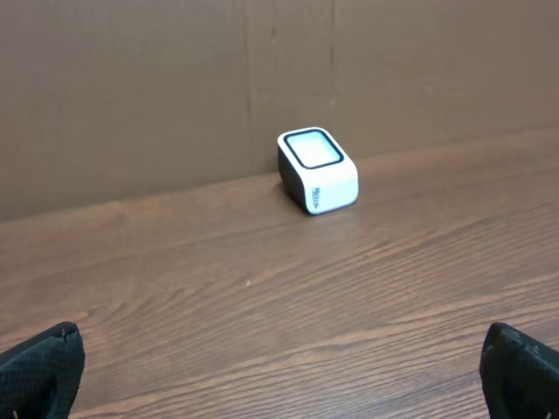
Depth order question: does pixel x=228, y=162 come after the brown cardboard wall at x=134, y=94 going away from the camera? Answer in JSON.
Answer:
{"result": true}
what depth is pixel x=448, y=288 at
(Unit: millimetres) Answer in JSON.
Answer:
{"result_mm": 418}
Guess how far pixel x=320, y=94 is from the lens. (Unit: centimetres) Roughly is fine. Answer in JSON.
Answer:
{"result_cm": 65}
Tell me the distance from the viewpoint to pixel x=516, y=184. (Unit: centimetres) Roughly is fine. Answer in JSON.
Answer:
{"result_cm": 61}
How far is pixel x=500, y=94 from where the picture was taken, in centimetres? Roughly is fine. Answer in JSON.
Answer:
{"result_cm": 76}
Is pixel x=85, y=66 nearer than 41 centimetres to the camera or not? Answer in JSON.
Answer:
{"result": false}
